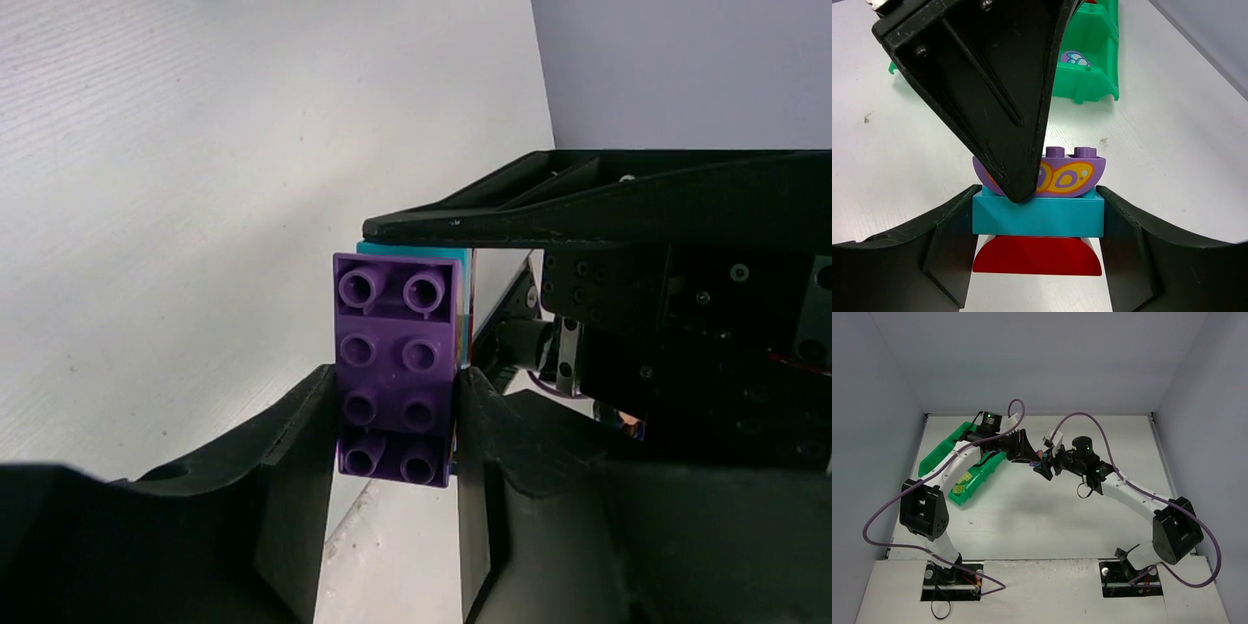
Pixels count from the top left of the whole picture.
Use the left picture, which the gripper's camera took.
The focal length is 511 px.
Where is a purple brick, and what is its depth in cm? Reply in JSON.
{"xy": [396, 324], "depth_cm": 13.2}
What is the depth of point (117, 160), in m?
0.263
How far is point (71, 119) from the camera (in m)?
0.244
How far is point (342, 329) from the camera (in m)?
0.135
